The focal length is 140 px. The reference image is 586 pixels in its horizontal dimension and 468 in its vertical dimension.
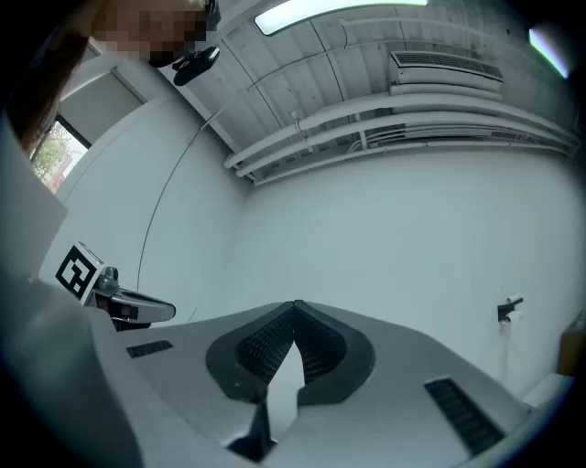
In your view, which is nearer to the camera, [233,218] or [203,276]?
[203,276]

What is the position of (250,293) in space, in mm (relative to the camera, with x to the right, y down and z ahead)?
(-349, 480, 1017)

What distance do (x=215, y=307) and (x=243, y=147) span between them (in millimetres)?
1789

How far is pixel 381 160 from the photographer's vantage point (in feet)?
3.415

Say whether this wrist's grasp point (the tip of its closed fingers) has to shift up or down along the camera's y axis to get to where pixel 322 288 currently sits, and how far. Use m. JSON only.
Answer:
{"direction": "down", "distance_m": 0.286}

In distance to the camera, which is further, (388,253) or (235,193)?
(235,193)

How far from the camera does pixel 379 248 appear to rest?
0.759 m

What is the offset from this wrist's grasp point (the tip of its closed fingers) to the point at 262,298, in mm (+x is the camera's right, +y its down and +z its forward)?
(-231, 429, 847)

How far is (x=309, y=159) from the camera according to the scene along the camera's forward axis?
1.546 metres

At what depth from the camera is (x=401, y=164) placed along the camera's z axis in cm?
92.9

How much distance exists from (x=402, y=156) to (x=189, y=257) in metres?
2.055

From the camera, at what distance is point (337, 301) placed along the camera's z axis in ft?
2.410

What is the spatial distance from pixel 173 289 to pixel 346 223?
1.394 meters

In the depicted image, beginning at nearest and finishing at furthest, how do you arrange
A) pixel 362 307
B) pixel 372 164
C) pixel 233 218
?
pixel 362 307, pixel 372 164, pixel 233 218

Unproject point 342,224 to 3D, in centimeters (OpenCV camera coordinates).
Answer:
(34.4, -6.6, 94.5)

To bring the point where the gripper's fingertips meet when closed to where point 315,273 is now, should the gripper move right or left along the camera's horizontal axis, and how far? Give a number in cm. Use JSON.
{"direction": "right", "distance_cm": 14.4}

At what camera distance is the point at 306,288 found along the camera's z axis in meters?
0.852

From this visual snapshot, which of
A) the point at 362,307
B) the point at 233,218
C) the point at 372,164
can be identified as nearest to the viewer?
the point at 362,307

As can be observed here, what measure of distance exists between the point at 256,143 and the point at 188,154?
679 millimetres

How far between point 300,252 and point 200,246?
89.1 cm

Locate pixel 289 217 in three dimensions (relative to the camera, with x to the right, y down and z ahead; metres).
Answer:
(-0.040, -0.146, 1.201)

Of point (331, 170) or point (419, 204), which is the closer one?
point (419, 204)

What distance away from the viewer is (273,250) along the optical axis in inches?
43.81

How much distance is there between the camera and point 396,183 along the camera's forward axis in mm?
886

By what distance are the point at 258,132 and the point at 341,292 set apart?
1743 mm

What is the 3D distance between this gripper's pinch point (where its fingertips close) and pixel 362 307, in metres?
0.755

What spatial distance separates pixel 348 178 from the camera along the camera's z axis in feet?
3.642
